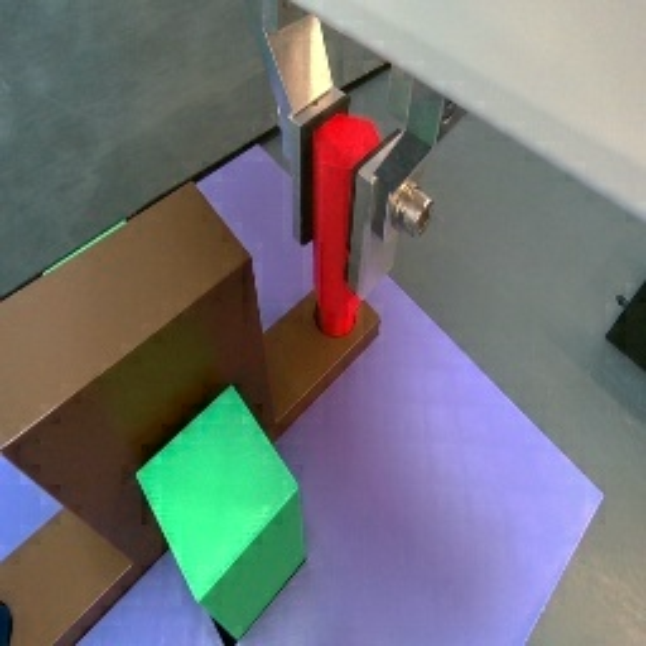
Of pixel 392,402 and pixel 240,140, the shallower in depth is pixel 392,402.
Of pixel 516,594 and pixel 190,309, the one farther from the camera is pixel 516,594.
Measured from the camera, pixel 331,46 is 14.7 inches away.
